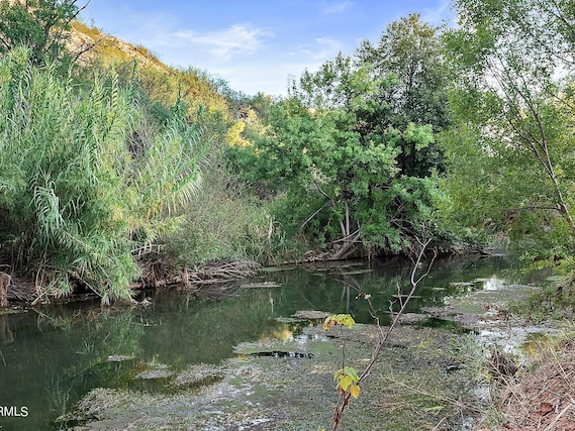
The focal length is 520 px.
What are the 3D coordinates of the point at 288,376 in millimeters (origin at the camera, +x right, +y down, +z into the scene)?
(11, 1775, 5692)

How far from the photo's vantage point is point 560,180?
6314 millimetres

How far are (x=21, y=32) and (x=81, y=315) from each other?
8344 mm

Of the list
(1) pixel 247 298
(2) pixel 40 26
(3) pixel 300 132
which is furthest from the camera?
(3) pixel 300 132

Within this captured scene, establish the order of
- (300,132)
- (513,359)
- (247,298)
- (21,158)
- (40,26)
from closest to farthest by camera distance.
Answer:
(513,359) → (21,158) → (247,298) → (40,26) → (300,132)

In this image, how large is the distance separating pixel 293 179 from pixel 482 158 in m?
9.99

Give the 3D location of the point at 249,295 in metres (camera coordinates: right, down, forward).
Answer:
(-0.83, 1.73, 11.24)

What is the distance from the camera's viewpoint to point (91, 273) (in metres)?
9.56

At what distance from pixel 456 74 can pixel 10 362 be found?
265 inches

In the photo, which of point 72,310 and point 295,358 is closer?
point 295,358

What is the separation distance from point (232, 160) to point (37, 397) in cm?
1449

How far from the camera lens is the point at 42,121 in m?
9.10

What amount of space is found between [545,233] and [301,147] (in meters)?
10.1

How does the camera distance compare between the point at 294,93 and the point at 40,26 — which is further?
the point at 294,93

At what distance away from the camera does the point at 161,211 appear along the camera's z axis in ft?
34.0

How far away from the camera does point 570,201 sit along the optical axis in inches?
242

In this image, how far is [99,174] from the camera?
8838mm

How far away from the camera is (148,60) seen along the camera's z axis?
35937mm

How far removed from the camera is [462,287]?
38.9ft

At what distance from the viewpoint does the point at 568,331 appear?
543 cm

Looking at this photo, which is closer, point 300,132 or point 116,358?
point 116,358

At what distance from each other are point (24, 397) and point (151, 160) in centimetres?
546

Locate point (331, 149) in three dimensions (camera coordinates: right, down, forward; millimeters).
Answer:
(1359, -2011, 15892)
